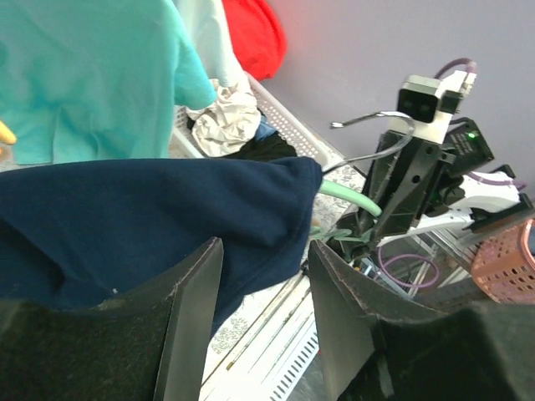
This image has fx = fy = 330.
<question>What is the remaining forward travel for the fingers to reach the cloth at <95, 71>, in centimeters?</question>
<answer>34.6 cm in the pointing direction.</answer>
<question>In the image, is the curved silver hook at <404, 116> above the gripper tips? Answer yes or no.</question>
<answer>Yes.</answer>
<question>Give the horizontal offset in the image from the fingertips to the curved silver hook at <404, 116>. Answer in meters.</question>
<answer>It's 0.145 m right.</answer>
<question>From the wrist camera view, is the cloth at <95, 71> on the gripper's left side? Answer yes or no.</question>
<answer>yes</answer>
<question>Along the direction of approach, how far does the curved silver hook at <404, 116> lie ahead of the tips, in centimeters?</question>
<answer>Roughly 20.5 cm.</answer>
